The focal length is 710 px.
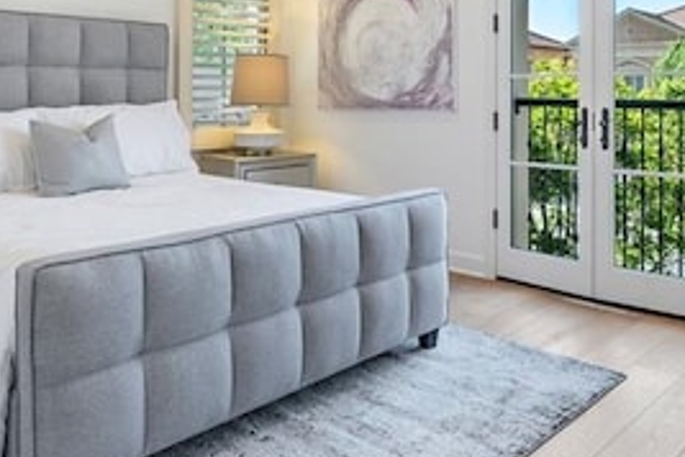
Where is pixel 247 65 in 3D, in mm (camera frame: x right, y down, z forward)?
(-601, -1071, 4512)

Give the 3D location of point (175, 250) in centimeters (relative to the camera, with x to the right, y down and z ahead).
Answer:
(-47, 5, 210)

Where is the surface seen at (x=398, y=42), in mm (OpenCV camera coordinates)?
(366, -1193, 4342)

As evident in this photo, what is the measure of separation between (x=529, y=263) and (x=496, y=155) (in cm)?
64

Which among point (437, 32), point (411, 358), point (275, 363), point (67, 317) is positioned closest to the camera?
point (67, 317)

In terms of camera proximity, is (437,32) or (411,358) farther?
(437,32)

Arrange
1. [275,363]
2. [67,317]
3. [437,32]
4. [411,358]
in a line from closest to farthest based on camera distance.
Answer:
[67,317] < [275,363] < [411,358] < [437,32]

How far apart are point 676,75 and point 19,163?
10.2 feet

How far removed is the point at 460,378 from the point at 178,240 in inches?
49.8

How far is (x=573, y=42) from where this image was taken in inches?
140

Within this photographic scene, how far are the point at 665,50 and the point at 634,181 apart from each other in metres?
0.67

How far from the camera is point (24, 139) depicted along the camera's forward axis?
11.2 ft

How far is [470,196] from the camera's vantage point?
165 inches

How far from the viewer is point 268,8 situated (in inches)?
195

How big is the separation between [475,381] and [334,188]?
93.0 inches

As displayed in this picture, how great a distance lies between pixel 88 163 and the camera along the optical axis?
10.8 ft

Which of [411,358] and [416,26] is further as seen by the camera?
[416,26]

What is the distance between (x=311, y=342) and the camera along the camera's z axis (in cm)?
254

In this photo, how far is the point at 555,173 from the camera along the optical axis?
12.5ft

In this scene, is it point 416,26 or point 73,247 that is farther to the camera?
point 416,26

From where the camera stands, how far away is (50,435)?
6.27 feet

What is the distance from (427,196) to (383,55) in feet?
5.82

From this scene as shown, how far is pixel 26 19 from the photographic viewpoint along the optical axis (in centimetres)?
376
